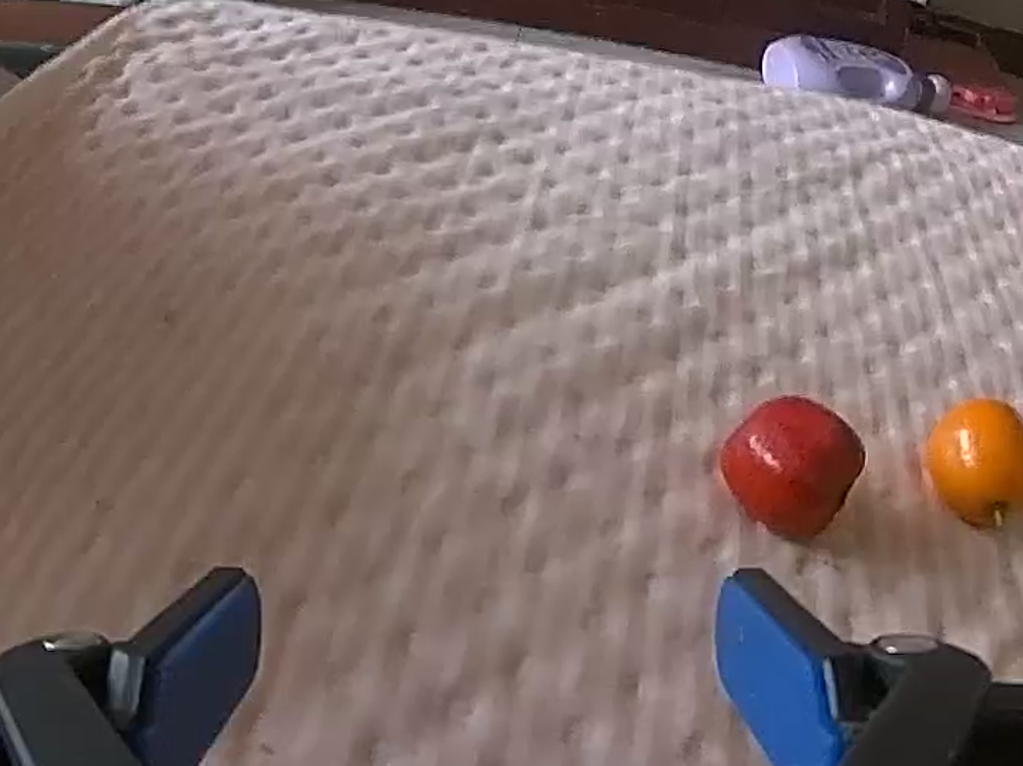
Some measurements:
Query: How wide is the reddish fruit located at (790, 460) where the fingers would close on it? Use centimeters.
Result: 3.3 cm
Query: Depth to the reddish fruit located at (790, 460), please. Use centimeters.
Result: 25.2 cm
